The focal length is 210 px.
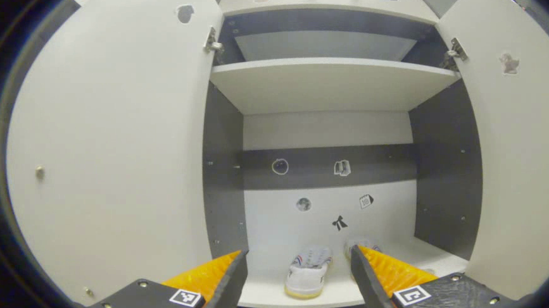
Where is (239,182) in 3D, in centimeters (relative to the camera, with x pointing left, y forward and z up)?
(9.2, 50.9, -8.3)

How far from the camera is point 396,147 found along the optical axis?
50.0 centimetres

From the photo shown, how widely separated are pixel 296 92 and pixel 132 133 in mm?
344

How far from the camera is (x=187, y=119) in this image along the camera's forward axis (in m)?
0.265

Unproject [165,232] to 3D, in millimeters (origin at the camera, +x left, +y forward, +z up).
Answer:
(133, 201, -106)

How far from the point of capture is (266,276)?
0.387 meters

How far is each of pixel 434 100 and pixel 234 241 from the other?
61.8 centimetres

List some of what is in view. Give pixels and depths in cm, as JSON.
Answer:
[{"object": "shoe cabinet", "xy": [330, 82], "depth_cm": 36.7}, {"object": "white shoe", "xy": [308, 272], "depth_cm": 29.5}]

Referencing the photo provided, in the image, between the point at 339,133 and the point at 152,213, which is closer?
the point at 152,213

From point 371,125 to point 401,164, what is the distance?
156 mm

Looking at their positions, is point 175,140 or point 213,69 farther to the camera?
point 213,69

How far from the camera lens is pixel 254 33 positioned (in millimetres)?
404

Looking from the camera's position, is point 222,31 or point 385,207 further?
point 385,207

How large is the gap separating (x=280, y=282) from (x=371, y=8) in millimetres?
694

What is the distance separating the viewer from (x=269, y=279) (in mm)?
373

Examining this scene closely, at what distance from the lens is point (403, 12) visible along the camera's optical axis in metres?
0.265

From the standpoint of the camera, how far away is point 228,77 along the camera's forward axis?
0.346 metres

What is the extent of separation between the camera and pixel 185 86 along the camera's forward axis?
0.834 ft
